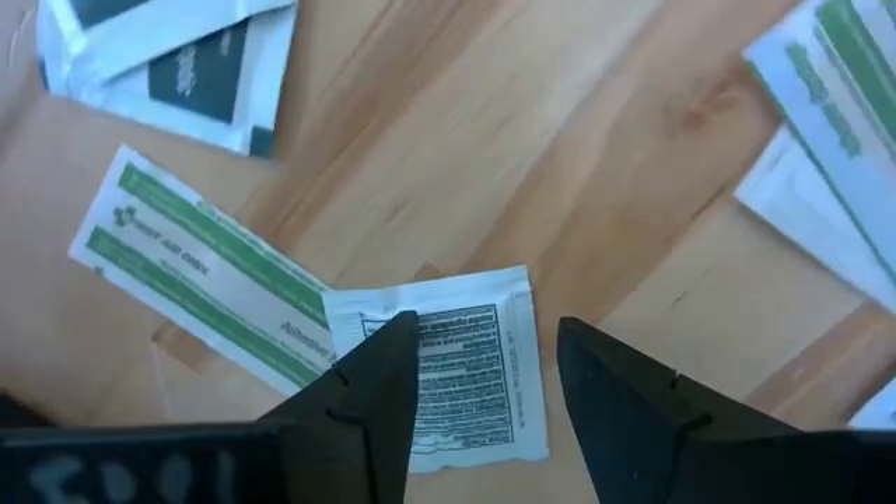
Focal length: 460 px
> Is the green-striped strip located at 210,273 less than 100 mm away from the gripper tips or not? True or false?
True
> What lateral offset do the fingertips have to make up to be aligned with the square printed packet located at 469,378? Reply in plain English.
Roughly 5 mm to the left for the square printed packet located at 469,378.
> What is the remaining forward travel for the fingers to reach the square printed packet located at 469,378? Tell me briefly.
6 mm.
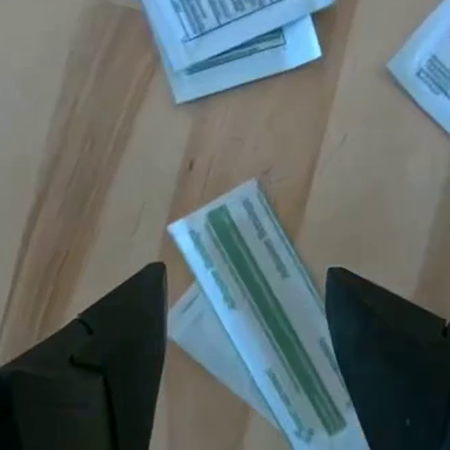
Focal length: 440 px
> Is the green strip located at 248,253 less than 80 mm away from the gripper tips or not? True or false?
True
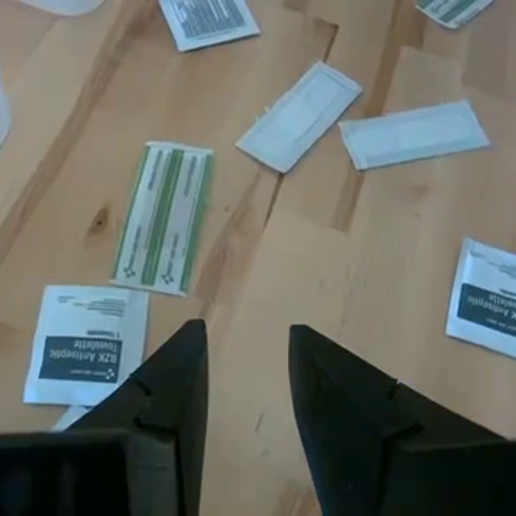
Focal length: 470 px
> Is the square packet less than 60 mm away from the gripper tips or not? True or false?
False
